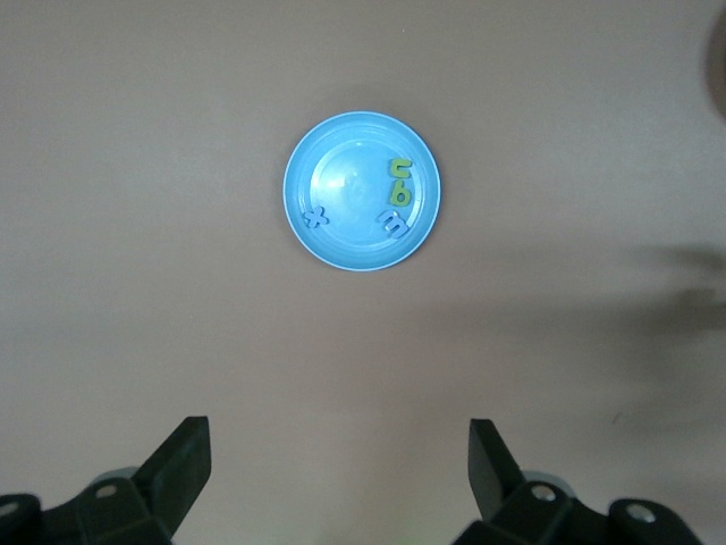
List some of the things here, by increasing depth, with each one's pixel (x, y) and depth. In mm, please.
1. green letter: [397, 165]; 564 mm
2. green letter: [401, 196]; 573 mm
3. blue plate: [362, 189]; 575 mm
4. blue letter: [395, 225]; 576 mm

